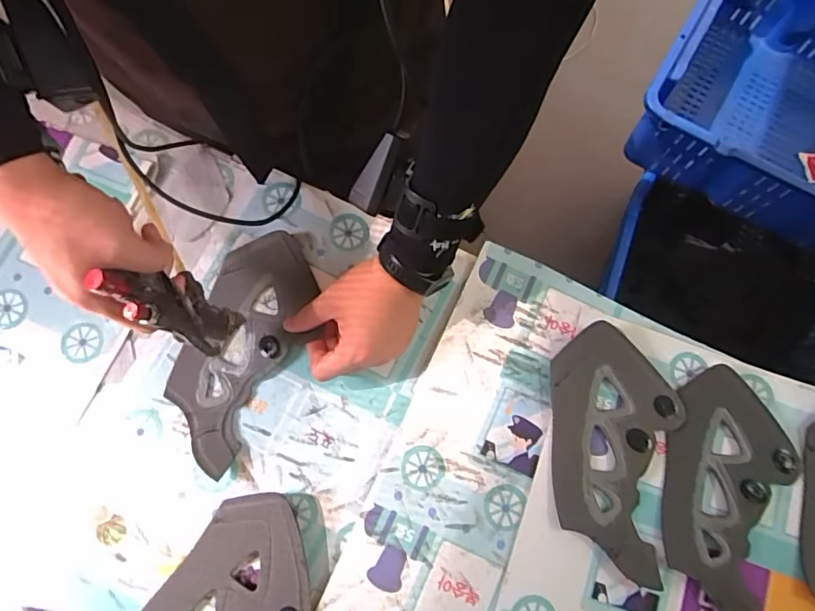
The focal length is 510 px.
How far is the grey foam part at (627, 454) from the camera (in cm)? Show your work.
Edge pixels: (616, 328), (620, 572)
Physical span ≈ 22.7 cm
Apparent span = √((620 − 616)² + (572 − 328)²) = 244 px
Distance = focal length × physical span / apparent span = 510 × 22.7 / 244 = 47.4 cm
